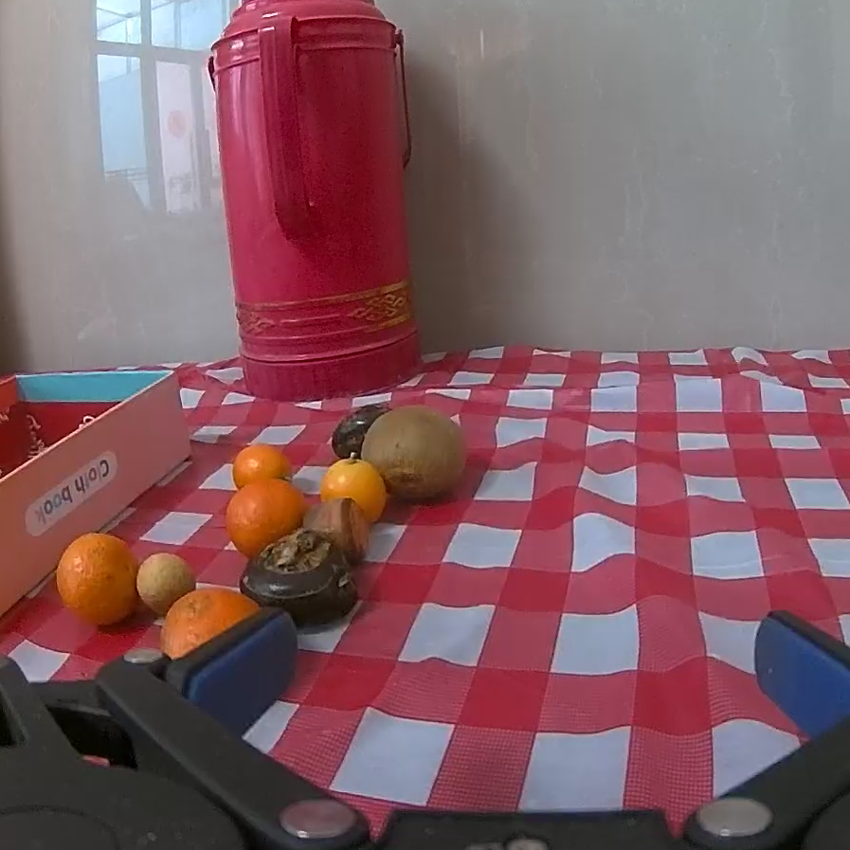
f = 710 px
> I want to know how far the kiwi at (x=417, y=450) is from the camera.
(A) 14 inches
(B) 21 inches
(A)
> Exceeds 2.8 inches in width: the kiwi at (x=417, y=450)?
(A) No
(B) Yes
(A)
